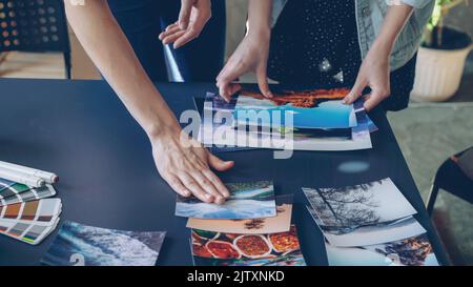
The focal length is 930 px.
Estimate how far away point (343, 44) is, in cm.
218.4
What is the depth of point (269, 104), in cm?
200.1
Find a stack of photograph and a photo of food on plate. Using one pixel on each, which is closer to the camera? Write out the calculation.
Stack of photograph: pixel (286, 122), depth ≈ 194.4 cm
Photo of food on plate: pixel (247, 248), depth ≈ 162.8 cm
Comparison: 162.8 < 194.4
Closer to the camera: photo of food on plate
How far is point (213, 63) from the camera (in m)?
2.309
